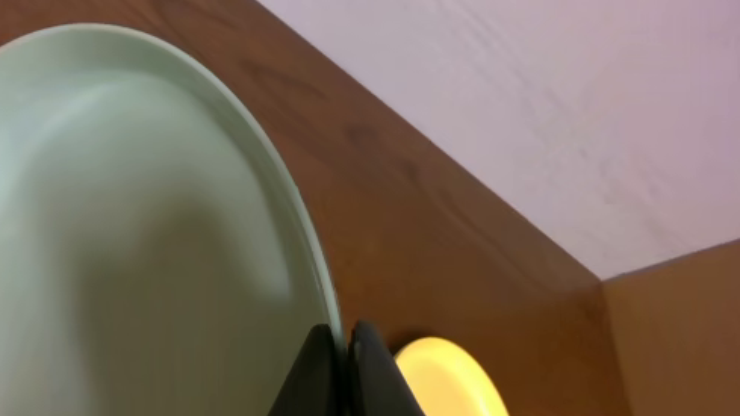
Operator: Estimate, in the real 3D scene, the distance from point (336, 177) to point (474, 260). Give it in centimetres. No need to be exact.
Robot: roughly 22 centimeters
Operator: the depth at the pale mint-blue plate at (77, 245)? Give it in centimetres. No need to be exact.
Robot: roughly 15 centimeters
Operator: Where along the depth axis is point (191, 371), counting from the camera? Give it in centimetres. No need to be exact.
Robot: roughly 13 centimeters
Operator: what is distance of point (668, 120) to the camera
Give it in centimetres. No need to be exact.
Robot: roughly 61 centimeters
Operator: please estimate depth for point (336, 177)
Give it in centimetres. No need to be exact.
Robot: roughly 50 centimeters
